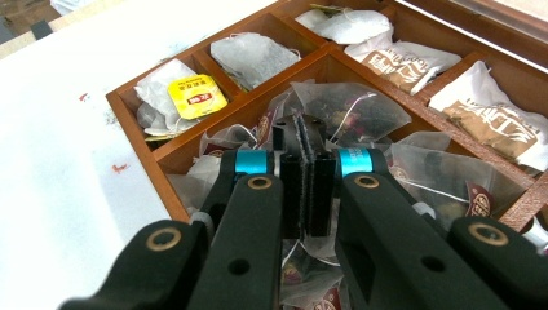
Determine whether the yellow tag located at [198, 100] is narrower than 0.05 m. yes
